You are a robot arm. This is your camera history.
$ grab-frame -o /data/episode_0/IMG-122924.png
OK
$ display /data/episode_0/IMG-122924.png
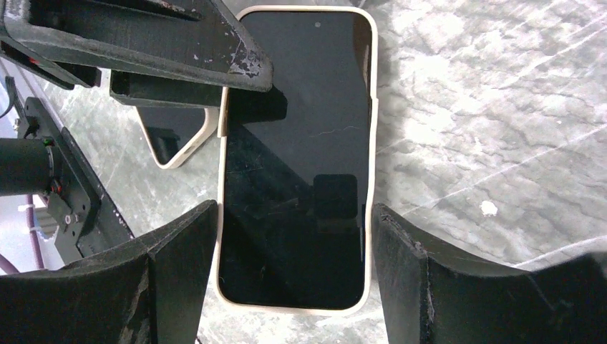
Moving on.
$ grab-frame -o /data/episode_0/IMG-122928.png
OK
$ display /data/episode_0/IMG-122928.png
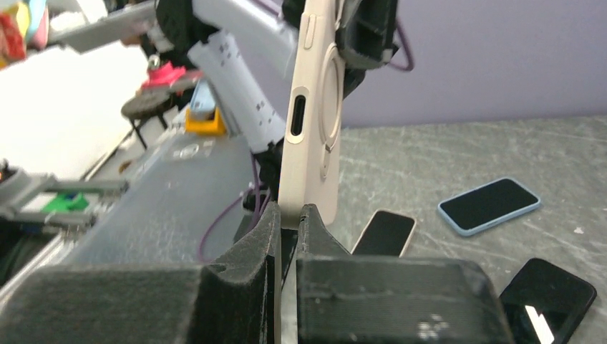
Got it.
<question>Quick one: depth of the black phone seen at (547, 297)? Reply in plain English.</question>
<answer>Approximately 38.7cm.</answer>
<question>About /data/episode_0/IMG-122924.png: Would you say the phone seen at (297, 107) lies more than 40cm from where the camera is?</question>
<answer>nope</answer>
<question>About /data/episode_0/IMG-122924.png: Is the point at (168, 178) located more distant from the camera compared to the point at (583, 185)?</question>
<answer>yep</answer>
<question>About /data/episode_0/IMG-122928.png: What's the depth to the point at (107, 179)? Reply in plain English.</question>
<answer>It's roughly 84.9cm from the lens.</answer>
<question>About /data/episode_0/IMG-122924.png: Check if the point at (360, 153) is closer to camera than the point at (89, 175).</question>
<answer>yep</answer>
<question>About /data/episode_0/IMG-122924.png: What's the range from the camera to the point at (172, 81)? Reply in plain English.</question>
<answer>16.3cm.</answer>
